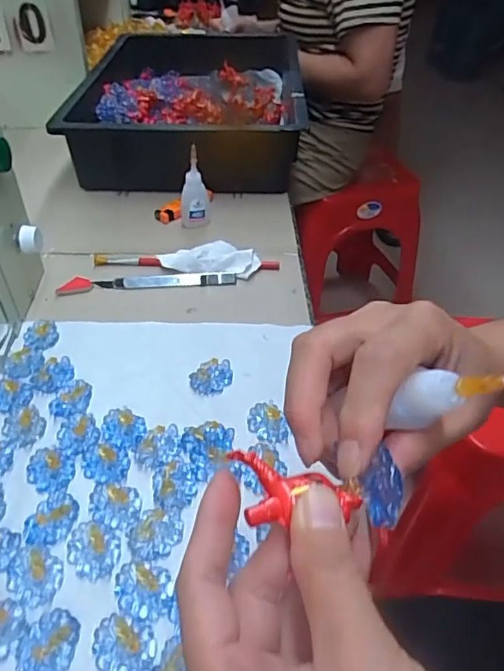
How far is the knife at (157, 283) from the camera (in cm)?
53.1
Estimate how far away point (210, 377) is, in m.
0.424
